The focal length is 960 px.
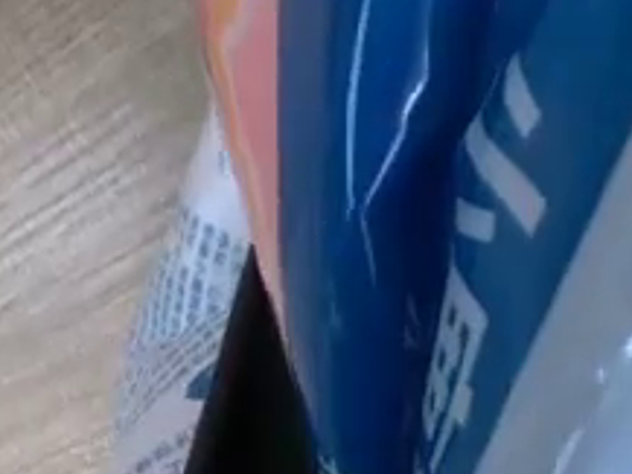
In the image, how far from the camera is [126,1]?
0.193 meters

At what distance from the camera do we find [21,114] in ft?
0.661

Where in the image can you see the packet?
(569, 213)

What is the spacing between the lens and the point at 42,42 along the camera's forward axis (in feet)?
0.652

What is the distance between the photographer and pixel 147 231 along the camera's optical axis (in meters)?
0.196

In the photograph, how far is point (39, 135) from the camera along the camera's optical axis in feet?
0.659

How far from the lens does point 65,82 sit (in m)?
0.198

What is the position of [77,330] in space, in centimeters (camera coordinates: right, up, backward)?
(-5.2, -2.0, -20.2)

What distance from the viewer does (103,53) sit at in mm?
196

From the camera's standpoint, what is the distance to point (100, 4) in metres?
0.195

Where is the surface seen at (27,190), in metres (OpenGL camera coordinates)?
(-0.062, 0.010, -0.203)
